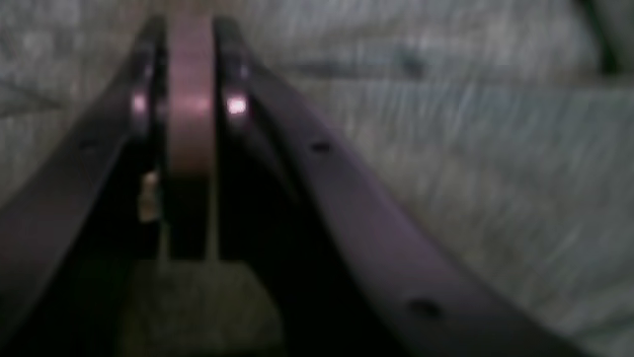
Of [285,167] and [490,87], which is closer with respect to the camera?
[285,167]

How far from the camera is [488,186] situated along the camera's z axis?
15.5 cm

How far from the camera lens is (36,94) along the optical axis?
0.147 meters

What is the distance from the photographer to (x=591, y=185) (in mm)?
158

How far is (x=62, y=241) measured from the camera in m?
0.062

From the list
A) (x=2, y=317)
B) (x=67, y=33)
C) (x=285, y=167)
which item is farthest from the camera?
(x=67, y=33)

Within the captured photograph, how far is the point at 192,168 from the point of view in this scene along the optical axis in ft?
0.293

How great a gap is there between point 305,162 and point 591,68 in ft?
0.362

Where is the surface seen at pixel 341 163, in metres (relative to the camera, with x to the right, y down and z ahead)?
(0.003, -0.002, 0.083)

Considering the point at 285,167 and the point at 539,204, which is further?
the point at 539,204

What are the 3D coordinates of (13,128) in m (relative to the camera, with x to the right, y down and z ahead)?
(-0.086, -0.013, 0.145)

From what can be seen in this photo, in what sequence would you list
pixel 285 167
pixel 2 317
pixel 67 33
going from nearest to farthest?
1. pixel 2 317
2. pixel 285 167
3. pixel 67 33

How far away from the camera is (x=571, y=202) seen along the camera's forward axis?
0.523 feet

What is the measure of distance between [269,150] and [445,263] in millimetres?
31

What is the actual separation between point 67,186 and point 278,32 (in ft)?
0.313

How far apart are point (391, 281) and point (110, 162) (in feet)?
0.132

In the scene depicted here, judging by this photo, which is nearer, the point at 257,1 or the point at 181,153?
the point at 181,153

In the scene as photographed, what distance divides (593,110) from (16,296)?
0.451ft

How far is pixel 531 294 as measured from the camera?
0.163 metres

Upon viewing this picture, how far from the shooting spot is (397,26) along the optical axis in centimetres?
15.6

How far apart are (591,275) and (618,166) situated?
2.9cm

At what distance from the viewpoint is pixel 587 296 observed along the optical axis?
0.166 m

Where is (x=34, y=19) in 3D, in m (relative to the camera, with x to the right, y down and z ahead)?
(-0.084, -0.047, 0.149)
